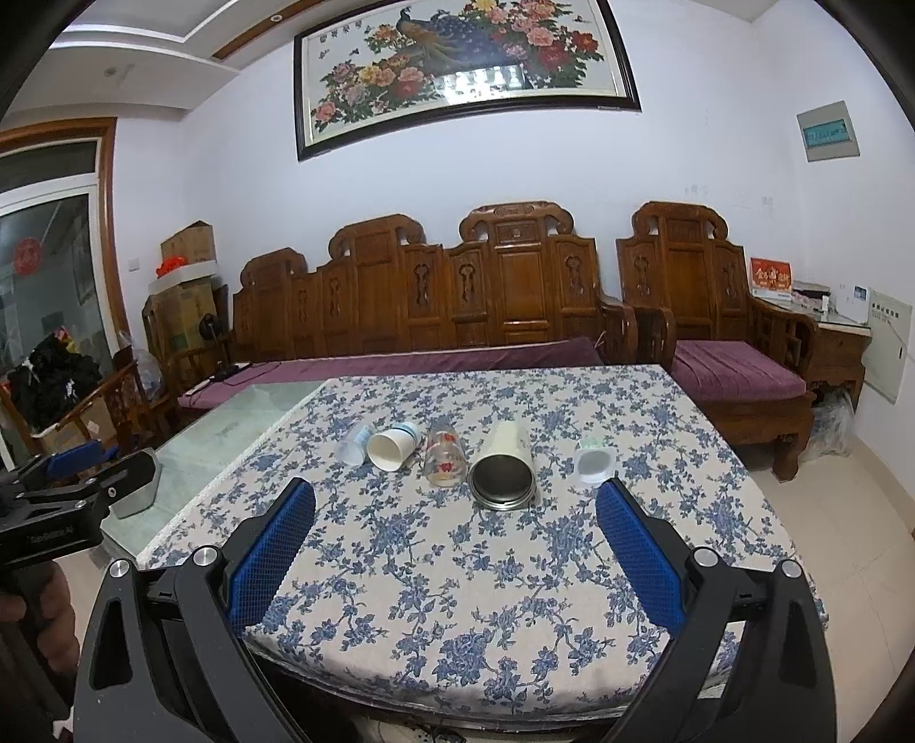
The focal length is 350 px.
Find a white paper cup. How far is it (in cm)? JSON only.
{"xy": [389, 447], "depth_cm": 57.9}
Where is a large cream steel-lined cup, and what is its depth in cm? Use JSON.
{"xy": [503, 483], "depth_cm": 48.6}
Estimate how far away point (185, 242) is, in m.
1.64
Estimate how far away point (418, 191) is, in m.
1.53
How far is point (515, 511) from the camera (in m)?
0.46
